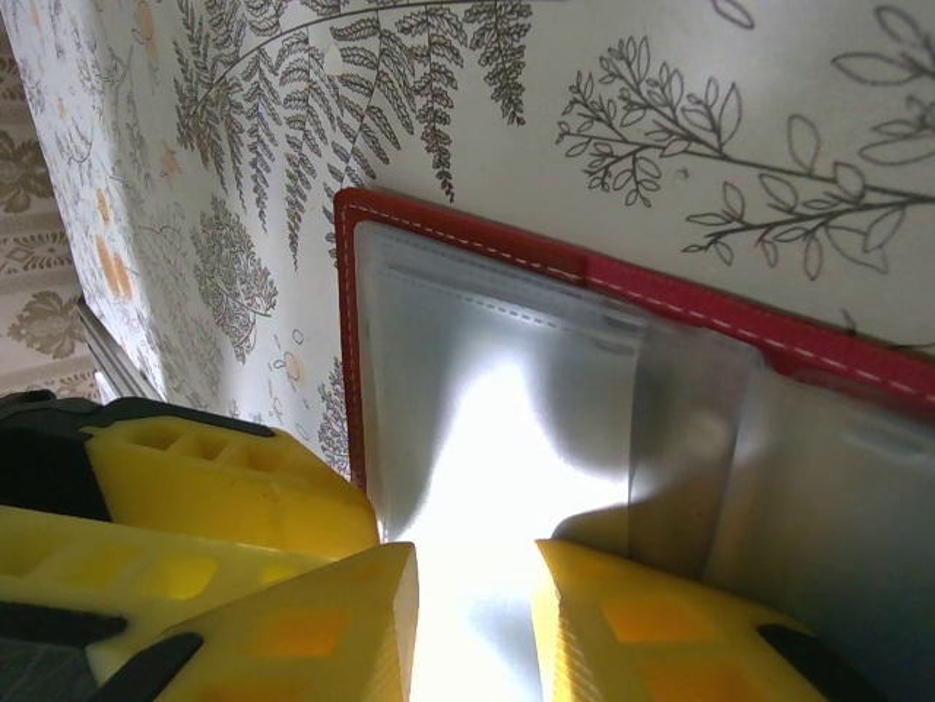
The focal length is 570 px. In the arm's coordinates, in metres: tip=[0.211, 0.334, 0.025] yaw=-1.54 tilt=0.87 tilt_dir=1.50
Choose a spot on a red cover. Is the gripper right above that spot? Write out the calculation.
Red cover: pixel (815, 354)
Going straight down, the gripper lands at: (524, 539)
Offset right in the picture ≈ 0.038 m
Offset up in the picture ≈ 0.045 m
Picture right, in the arm's axes = (cos(yaw), sin(yaw)) = (cos(-1.54), sin(-1.54)) = (0.031, -1.000)
Picture up, in the arm's axes = (-sin(yaw), cos(yaw)) = (1.000, 0.031)
Move = offset right * picture right + offset up * picture up = 0.038 * (0.031, -1.000) + 0.045 * (1.000, 0.031) = (0.046, -0.037) m
New position = tip + move = (0.211, 0.334) + (0.046, -0.037) = (0.257, 0.297) m
Length of the move = sqrt(0.046^2 + (-0.037)^2) = 0.059 m
Lined up (within 0.02 m)? 0.059 >= 0.02, so no
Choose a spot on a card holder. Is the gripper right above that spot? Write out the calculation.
Card holder: pixel (528, 405)
Going straight down, the gripper lands at: (524, 539)
Offset right in the picture ≈ 0.001 m
Offset up in the picture ≈ 0.027 m
Picture right, in the arm's axes = (cos(yaw), sin(yaw)) = (cos(-1.54), sin(-1.54)) = (0.031, -1.000)
Picture up, in the arm's axes = (-sin(yaw), cos(yaw)) = (1.000, 0.031)
Move = offset right * picture right + offset up * picture up = 0.001 * (0.031, -1.000) + 0.027 * (1.000, 0.031) = (0.027, 0.000) m
New position = tip + move = (0.211, 0.334) + (0.027, 0.000) = (0.238, 0.334) m
Length of the move = sqrt(0.027^2 + 0.000^2) = 0.027 m
Lined up (within 0.02 m)? 0.027 >= 0.02, so no
